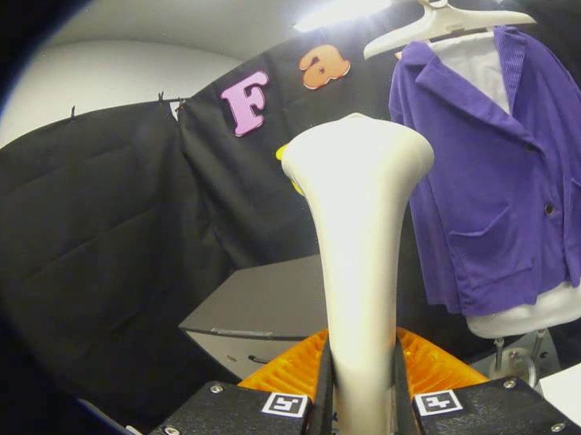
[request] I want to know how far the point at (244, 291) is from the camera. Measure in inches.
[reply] Maybe 24.1 in.
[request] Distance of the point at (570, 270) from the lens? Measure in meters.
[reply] Estimated at 0.242 m.
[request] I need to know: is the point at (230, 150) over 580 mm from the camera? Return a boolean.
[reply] True
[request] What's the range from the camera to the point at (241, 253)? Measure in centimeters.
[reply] About 125.4 cm.
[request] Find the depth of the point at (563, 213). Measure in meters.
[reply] It's about 0.251 m away.
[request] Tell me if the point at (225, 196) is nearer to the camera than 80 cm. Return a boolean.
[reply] False
